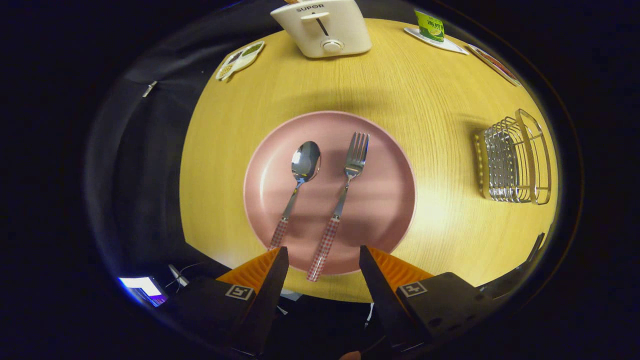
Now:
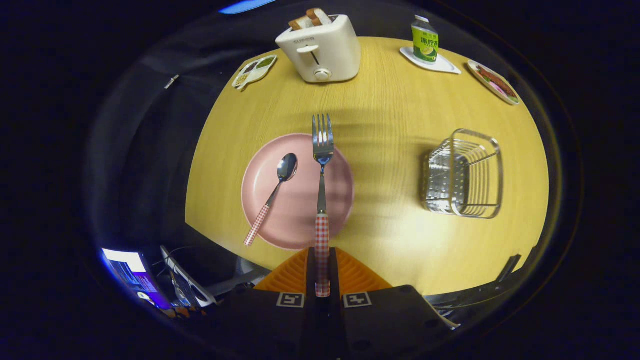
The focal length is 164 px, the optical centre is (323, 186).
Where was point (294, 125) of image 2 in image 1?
[304, 106]
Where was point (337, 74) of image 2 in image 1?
[350, 46]
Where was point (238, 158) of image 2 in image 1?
[233, 158]
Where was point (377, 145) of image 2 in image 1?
[422, 124]
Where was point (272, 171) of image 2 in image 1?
[284, 166]
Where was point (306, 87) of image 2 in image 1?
[310, 64]
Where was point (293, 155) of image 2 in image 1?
[313, 144]
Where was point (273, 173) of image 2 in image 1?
[286, 169]
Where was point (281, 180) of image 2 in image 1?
[300, 180]
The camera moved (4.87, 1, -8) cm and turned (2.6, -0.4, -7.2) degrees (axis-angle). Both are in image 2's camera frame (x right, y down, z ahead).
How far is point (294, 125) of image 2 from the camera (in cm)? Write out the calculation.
Same point in image 1: (304, 106)
Lens distortion: too large to triangulate
Depth ≈ 30.2 cm
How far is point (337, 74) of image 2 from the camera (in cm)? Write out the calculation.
Same point in image 1: (350, 46)
Lens distortion: too large to triangulate
Depth ≈ 25.5 cm
